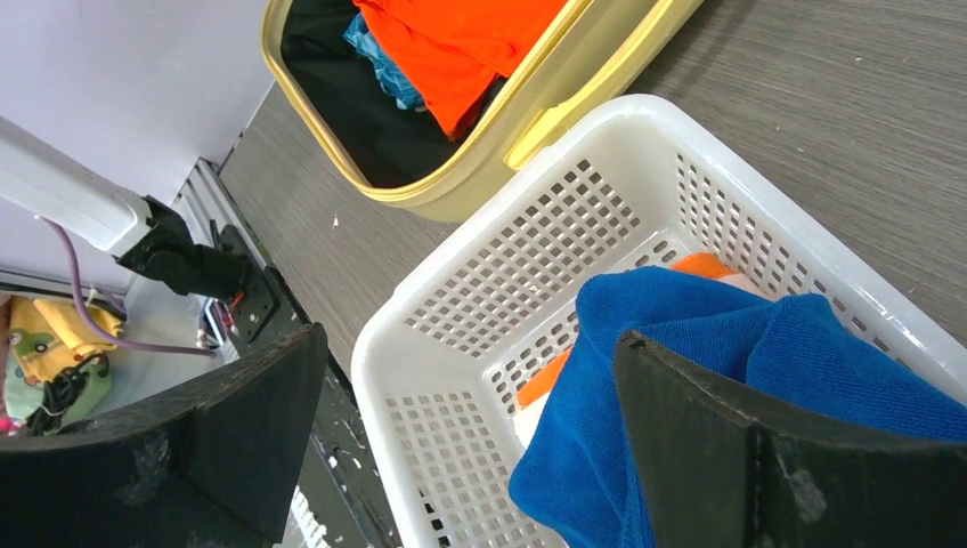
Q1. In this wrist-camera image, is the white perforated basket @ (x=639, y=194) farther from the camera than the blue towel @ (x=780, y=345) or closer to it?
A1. farther

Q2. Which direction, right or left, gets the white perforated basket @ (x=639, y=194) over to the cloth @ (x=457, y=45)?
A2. left

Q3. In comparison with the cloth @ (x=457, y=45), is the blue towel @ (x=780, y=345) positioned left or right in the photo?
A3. right

